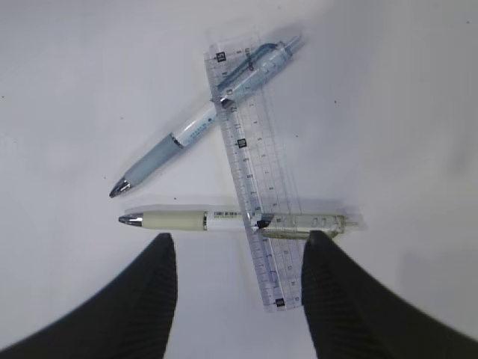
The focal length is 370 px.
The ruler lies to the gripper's right.
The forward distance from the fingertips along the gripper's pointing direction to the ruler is eleven centimetres.
